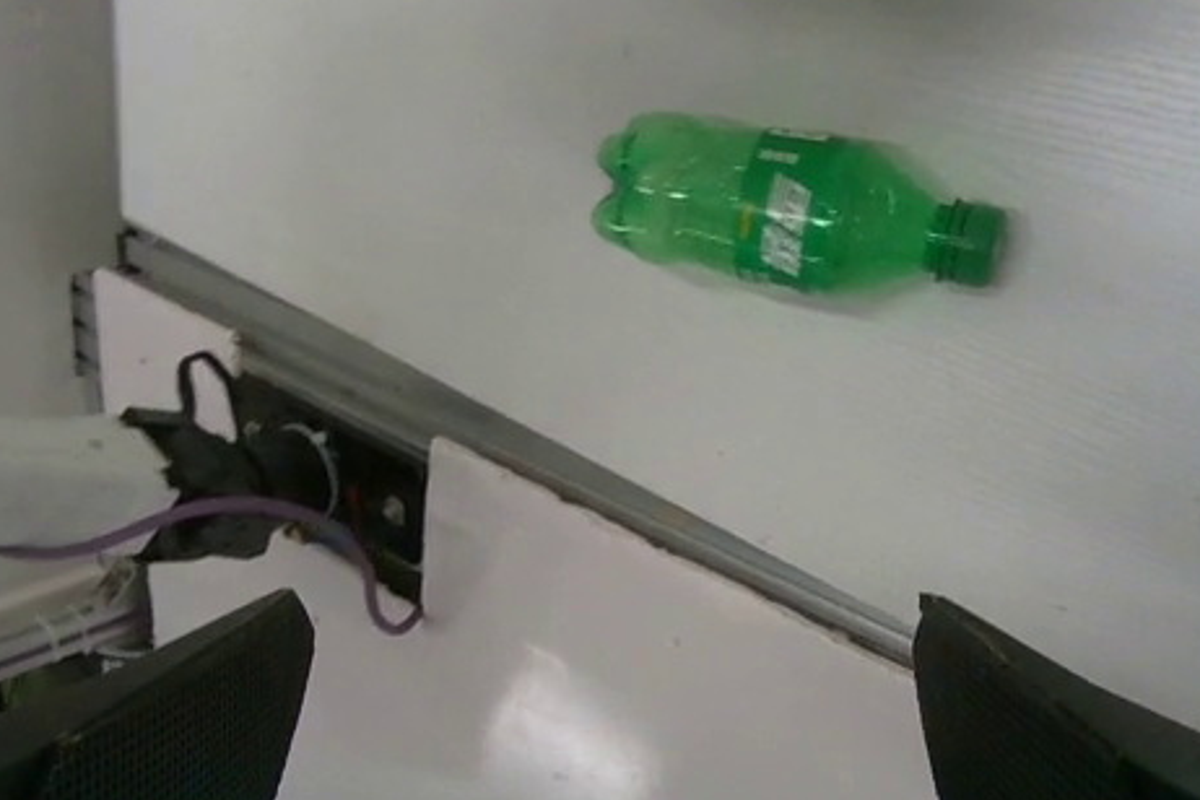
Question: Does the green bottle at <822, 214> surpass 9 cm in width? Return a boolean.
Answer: false

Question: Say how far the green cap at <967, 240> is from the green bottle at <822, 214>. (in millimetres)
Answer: My estimate is 54 mm.

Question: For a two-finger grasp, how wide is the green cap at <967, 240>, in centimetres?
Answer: Roughly 2.6 cm.

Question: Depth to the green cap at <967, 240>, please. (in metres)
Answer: I'd estimate 0.374 m.

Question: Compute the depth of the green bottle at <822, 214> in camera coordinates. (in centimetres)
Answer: The depth is 37.5 cm.

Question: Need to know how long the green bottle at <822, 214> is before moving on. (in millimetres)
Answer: My estimate is 155 mm.

